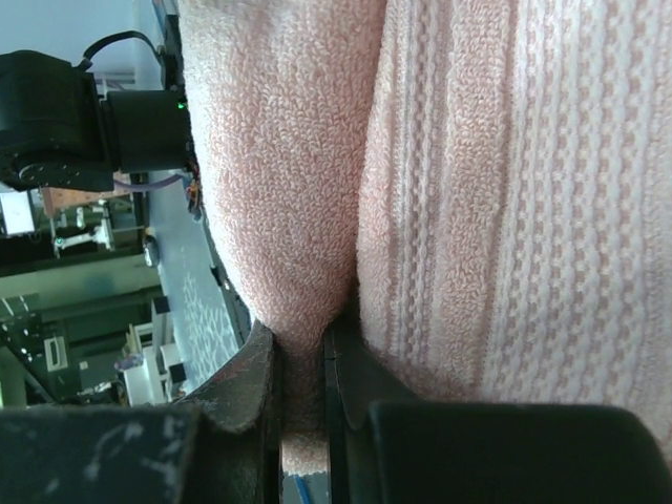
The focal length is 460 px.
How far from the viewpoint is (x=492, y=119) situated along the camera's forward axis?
0.322 ft

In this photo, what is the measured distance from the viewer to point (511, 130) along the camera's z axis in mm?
97

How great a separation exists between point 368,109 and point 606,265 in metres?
0.063

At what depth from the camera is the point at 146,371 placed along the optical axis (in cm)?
96.0

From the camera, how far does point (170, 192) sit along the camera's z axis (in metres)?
0.554

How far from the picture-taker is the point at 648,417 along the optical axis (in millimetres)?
91

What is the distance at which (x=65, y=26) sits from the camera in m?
0.561

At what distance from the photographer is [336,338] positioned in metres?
0.114

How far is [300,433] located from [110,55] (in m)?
0.612

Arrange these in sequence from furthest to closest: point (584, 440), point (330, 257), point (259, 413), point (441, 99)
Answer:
point (330, 257), point (441, 99), point (259, 413), point (584, 440)

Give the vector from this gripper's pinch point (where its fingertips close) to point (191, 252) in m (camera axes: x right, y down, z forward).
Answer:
(-0.150, -0.021, 0.342)

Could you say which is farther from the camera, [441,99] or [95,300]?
[95,300]

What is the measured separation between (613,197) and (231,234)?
0.293ft

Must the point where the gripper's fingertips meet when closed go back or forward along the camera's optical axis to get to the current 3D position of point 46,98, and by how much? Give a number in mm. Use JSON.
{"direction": "forward", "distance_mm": 141}

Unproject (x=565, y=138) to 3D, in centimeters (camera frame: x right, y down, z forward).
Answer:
(4.6, -2.3, 9.1)

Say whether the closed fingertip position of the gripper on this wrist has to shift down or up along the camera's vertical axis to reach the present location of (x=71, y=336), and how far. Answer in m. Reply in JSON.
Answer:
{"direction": "down", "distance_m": 0.899}

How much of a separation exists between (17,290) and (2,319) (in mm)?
406

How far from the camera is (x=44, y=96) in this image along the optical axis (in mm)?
290

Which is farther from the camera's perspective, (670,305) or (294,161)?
(294,161)

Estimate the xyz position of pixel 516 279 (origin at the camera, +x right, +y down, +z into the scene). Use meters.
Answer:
(0.040, 0.006, 0.100)

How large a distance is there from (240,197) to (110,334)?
214.20 inches

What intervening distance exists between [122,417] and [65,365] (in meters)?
5.725

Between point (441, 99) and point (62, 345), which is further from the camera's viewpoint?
point (62, 345)

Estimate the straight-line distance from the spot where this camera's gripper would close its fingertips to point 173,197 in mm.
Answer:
440

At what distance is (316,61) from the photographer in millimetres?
108

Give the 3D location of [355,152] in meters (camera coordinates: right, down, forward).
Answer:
(0.005, -0.025, 0.114)

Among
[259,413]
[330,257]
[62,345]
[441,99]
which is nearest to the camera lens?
[259,413]
